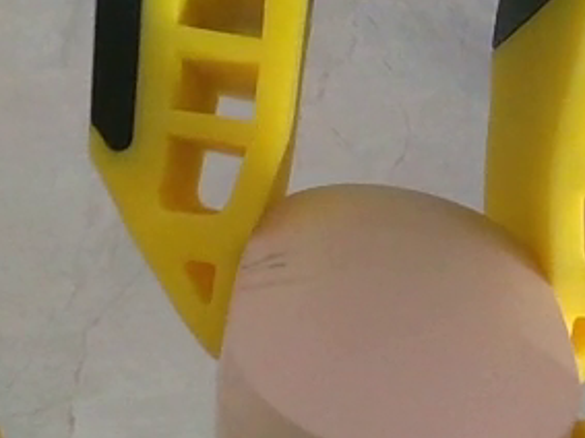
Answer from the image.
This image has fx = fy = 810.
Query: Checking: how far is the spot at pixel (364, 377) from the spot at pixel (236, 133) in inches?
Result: 1.4 inches
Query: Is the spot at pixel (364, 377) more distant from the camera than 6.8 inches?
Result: no
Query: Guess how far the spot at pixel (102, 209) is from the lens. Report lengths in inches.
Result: 16.7 inches
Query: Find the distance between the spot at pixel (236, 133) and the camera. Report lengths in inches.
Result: 4.1 inches
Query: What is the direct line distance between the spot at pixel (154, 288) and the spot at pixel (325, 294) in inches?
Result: 12.1 inches
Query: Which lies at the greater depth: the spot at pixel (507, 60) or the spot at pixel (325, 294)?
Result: the spot at pixel (507, 60)
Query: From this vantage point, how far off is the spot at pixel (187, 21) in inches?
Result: 4.0 inches
